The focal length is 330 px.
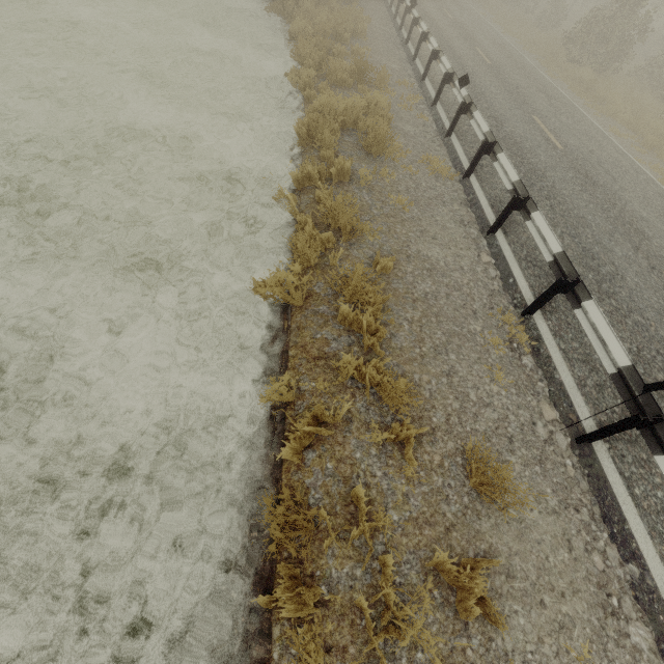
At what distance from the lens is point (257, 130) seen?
7.78 metres

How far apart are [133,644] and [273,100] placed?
10576mm

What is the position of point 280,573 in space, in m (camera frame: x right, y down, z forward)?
(-0.41, 1.93, 2.65)

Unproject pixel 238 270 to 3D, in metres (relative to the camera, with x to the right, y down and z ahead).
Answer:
(-1.47, -0.97, 5.20)

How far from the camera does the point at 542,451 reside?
4004mm

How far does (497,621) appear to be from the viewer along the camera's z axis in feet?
8.79

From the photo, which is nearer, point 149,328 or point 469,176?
point 149,328

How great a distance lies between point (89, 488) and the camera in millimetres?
3242

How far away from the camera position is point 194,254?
206 inches

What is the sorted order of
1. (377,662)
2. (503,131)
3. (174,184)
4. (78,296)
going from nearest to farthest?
(377,662) < (78,296) < (174,184) < (503,131)

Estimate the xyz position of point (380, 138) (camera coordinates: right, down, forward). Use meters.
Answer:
(1.03, -4.12, 7.07)

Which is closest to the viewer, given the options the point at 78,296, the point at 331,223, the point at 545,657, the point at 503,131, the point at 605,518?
the point at 545,657

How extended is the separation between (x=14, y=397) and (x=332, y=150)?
5.99 meters

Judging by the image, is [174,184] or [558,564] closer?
[558,564]

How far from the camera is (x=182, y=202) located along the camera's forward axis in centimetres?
590

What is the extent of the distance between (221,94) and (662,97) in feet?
79.6

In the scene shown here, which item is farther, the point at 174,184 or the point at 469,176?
the point at 469,176

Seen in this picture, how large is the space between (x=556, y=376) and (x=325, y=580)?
12.9 feet

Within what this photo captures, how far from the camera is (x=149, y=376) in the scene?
3990 millimetres

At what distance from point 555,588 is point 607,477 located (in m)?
1.46

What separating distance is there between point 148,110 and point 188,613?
9.17 meters

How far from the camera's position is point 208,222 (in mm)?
5715

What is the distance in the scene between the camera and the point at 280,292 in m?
4.31
